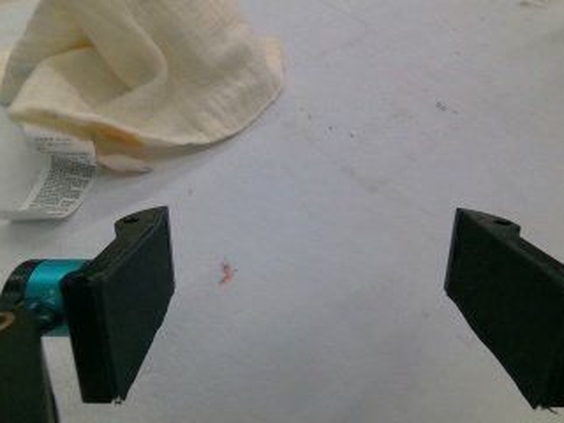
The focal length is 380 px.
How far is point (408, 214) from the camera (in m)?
0.20
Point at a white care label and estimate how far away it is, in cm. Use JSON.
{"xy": [66, 178], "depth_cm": 20.5}
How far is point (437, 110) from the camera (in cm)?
26.0
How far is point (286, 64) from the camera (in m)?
0.29
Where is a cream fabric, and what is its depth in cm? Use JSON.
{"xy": [126, 73], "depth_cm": 22.3}
